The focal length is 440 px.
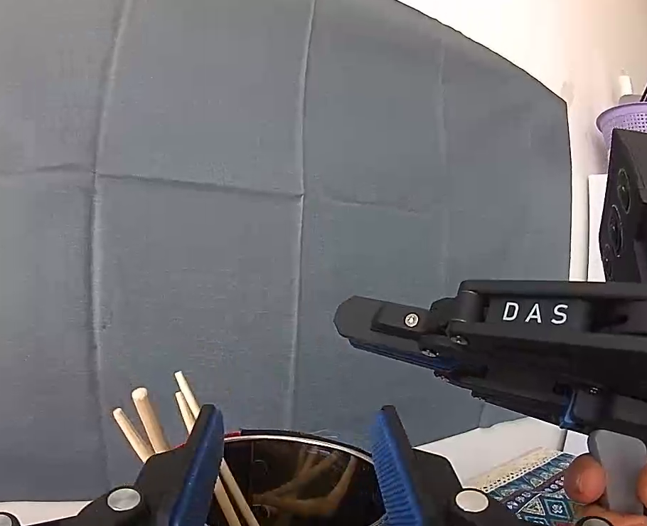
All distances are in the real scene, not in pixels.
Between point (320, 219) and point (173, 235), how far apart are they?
15.8cm

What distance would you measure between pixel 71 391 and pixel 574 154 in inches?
36.41

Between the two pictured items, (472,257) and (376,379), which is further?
(472,257)

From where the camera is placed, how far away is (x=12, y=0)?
289 millimetres

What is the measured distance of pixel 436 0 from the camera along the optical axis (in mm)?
567

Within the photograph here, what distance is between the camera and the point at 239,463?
0.201m

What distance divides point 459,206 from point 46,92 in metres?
0.514

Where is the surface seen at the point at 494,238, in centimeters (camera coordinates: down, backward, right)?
(-4.1, -62.5, 25.7)

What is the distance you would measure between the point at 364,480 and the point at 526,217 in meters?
0.608

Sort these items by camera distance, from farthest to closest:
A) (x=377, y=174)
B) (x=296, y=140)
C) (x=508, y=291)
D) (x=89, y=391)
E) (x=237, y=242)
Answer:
(x=377, y=174) → (x=296, y=140) → (x=237, y=242) → (x=89, y=391) → (x=508, y=291)

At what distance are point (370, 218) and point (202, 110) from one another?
22.0cm

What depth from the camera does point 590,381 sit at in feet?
0.379

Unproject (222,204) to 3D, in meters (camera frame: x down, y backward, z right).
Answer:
(-0.057, -0.409, -0.096)

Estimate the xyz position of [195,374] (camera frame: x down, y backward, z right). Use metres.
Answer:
(0.105, -0.397, -0.122)

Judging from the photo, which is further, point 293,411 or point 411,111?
point 411,111

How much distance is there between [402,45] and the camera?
1.737 feet

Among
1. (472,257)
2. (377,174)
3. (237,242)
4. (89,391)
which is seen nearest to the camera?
(89,391)

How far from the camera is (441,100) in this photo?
22.27 inches

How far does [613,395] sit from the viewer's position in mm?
114

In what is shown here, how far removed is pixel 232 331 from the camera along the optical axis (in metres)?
0.415

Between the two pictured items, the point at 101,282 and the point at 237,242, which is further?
the point at 237,242

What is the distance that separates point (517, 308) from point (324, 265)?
35.2 centimetres

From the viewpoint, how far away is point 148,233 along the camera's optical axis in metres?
0.372
